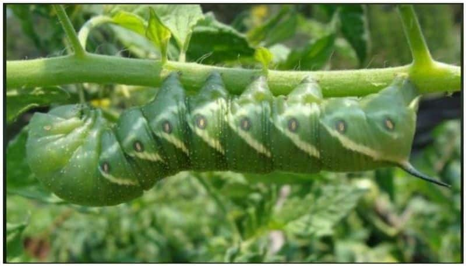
(1) Tell me the distance from the camera to the tomato plant stem at pixel <230, 78>.
Solution: 8 inches
